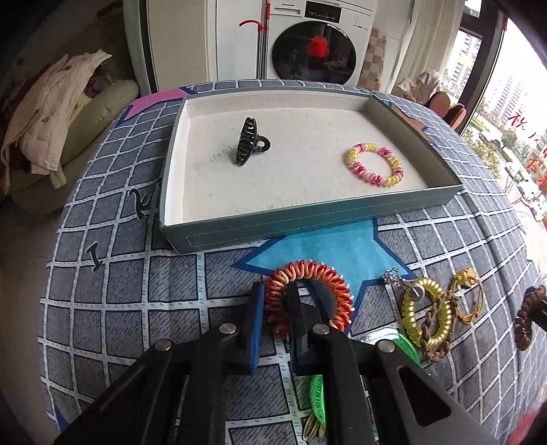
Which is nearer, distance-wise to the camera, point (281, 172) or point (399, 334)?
point (399, 334)

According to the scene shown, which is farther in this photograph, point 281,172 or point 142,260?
point 281,172

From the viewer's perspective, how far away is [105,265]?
0.426 ft

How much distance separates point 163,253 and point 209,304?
5.3cm

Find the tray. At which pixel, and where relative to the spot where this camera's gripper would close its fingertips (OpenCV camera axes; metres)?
(307, 223), offset (0.022, -0.042, 0.013)

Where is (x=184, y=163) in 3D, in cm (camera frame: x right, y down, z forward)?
(-9.1, -7.0, 18.8)

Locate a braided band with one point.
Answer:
(430,316)

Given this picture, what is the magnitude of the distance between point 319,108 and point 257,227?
24.5 cm

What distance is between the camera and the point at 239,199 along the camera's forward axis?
0.545 ft

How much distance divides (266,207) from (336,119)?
0.631 ft

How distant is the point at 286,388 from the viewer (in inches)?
3.92

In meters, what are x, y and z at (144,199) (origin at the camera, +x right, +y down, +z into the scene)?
(-0.119, -0.031, 0.163)

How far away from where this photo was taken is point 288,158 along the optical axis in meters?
0.20

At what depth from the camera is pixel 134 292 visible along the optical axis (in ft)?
0.40

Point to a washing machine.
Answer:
[315,51]

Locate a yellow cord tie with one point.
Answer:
(466, 296)

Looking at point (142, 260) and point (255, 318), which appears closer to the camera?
point (255, 318)

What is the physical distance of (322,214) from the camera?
0.451ft

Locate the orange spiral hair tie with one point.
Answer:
(309, 296)

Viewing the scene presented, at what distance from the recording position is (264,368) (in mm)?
105

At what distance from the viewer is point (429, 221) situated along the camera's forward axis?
0.17 meters

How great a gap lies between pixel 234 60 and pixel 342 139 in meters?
1.14

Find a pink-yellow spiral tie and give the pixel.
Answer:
(374, 164)
